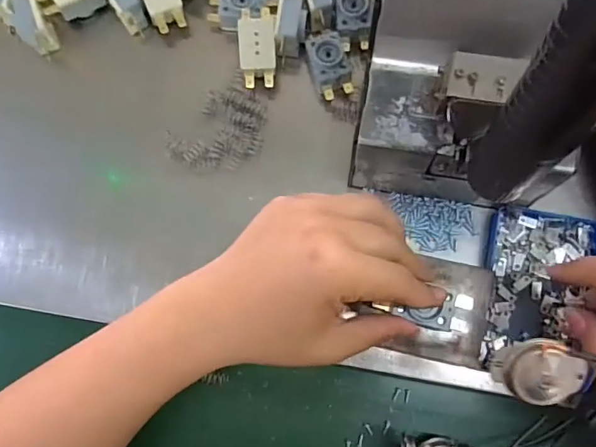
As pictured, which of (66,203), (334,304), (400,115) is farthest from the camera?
(66,203)

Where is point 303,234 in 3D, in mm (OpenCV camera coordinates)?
(3, 6, 235)

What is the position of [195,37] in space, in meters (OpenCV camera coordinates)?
(-0.086, -0.155, 0.404)

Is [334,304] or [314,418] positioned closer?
[334,304]

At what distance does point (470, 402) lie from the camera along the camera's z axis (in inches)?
12.48

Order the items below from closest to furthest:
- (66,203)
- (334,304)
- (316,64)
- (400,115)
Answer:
1. (334,304)
2. (400,115)
3. (316,64)
4. (66,203)

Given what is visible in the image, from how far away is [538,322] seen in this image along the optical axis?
0.306 meters

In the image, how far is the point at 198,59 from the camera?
0.407 m

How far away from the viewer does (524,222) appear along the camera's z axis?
32.3 centimetres

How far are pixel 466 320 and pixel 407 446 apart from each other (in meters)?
0.088

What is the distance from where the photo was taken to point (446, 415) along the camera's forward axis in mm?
318

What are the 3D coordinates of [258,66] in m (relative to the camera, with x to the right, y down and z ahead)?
(-0.030, -0.117, 0.360)

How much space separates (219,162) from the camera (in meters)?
0.357

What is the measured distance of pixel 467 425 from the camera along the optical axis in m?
0.314

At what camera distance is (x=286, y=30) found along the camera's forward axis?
0.358m

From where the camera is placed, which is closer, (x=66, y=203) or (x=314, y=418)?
(x=314, y=418)

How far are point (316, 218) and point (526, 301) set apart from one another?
171 mm

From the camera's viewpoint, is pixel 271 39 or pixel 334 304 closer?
pixel 334 304

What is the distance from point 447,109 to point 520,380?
144 mm

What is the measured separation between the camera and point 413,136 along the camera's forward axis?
0.878 feet

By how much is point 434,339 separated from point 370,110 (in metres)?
0.146

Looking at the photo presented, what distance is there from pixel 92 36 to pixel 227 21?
0.128m

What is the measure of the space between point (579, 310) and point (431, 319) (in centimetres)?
7.8
